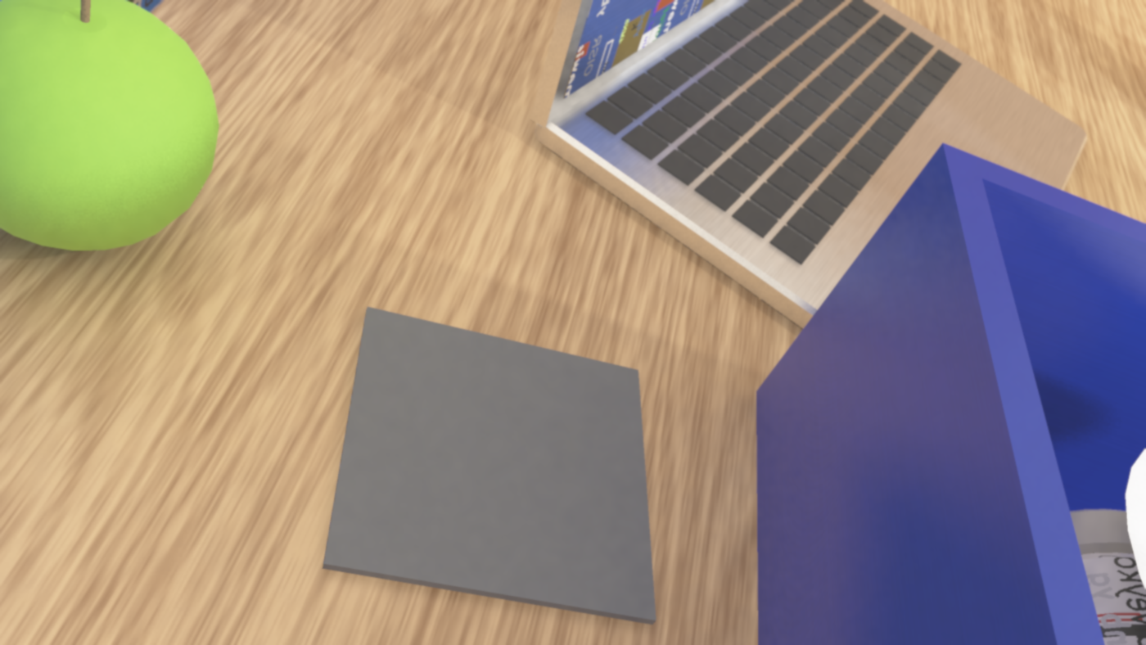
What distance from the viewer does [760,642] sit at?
32.2 cm

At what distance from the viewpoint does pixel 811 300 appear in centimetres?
42.7

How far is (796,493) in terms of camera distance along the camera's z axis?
0.334m

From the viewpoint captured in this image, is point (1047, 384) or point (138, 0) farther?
point (138, 0)

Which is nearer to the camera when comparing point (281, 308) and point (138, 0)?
point (281, 308)

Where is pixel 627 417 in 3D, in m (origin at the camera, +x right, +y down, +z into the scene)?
(0.018, 0.032, 0.363)

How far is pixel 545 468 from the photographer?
337 millimetres

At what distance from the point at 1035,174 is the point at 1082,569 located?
40.1cm

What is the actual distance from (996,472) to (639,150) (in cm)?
25.0

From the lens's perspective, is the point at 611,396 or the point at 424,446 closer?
the point at 424,446

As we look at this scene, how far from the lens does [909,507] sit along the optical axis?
266mm

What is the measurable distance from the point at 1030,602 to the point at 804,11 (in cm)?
45.4

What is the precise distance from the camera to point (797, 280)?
0.433 meters

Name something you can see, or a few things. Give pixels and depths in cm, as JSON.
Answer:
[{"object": "tile", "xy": [494, 471], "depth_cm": 32.9}]

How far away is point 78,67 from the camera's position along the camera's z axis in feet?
0.940

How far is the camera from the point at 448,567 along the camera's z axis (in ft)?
0.989

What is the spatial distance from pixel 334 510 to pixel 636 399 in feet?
0.378

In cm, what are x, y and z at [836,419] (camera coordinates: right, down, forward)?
(7.9, 2.9, 32.3)
